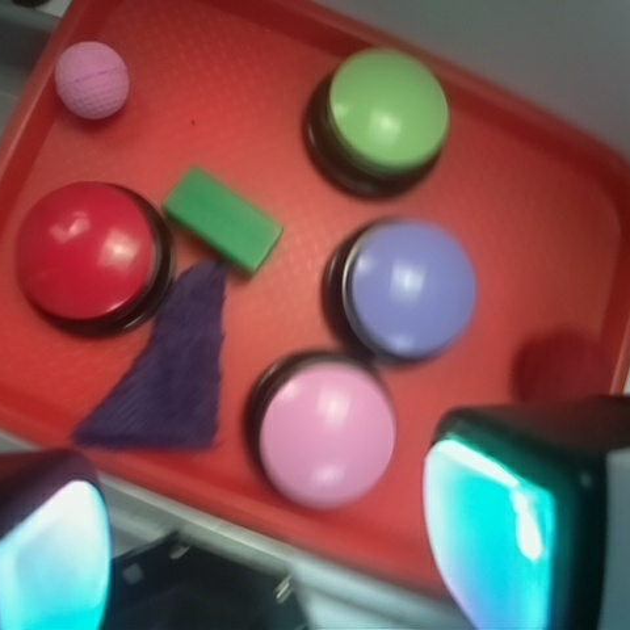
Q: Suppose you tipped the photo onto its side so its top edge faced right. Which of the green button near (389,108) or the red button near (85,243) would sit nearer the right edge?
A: The green button
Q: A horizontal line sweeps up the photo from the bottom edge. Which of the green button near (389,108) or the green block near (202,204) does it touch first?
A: The green block
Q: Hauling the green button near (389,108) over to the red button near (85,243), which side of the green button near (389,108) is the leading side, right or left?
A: Left
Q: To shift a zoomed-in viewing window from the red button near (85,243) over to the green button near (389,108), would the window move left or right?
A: Right
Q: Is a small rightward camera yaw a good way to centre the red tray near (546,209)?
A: Yes
